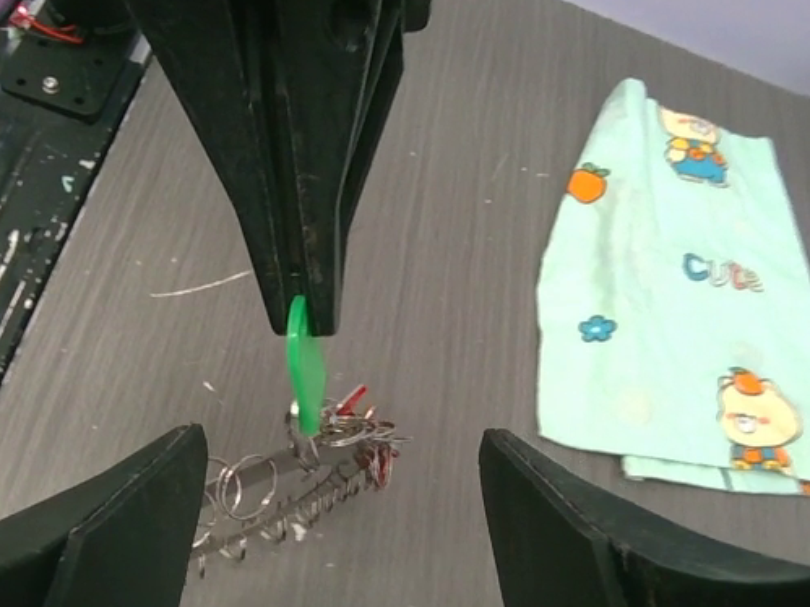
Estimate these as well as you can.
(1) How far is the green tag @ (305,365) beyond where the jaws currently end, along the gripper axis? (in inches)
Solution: 0.9 in
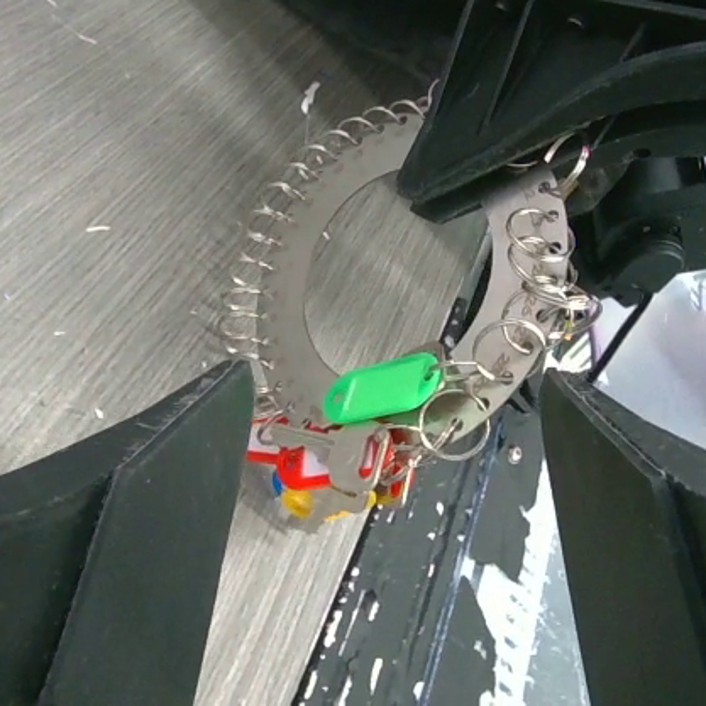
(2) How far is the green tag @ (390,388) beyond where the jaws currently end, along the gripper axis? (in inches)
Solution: 1.3 in
